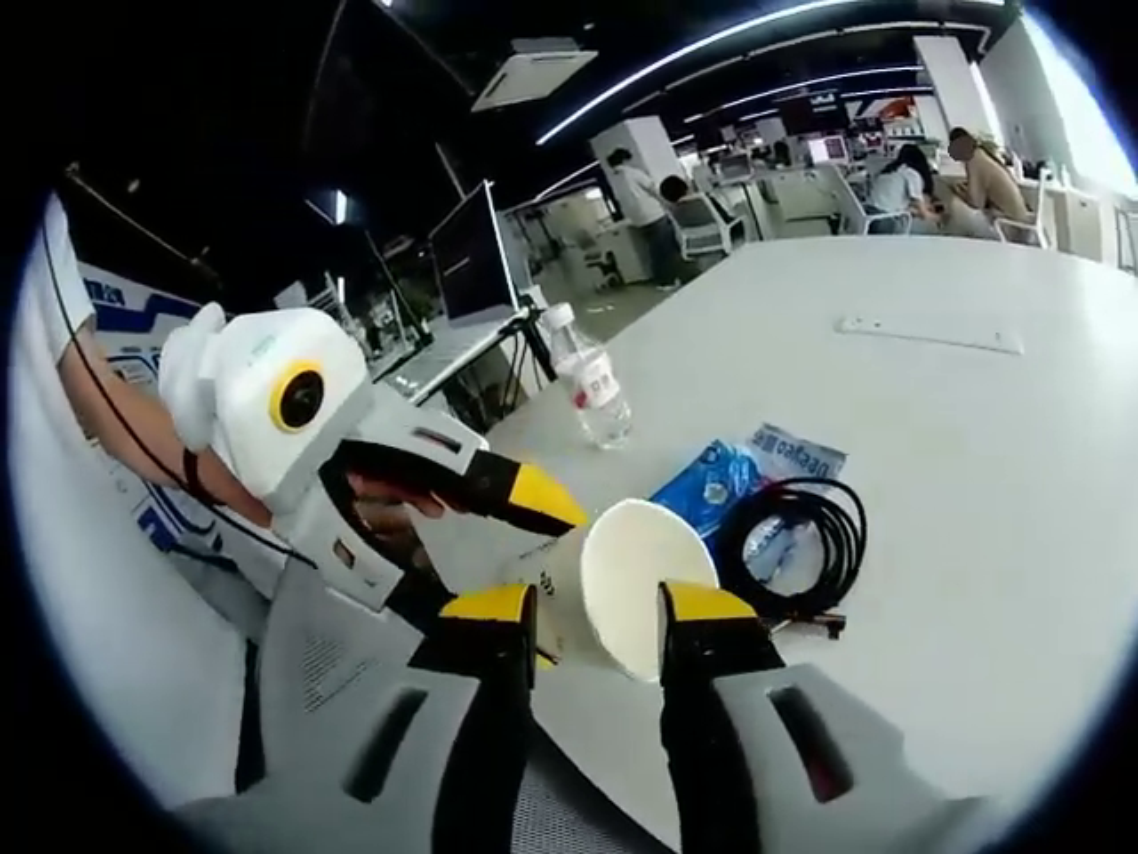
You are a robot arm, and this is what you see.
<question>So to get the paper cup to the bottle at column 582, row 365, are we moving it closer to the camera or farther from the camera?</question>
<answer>farther</answer>
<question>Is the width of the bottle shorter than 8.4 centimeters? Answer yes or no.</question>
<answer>yes</answer>
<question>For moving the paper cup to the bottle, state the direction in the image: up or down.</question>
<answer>up</answer>
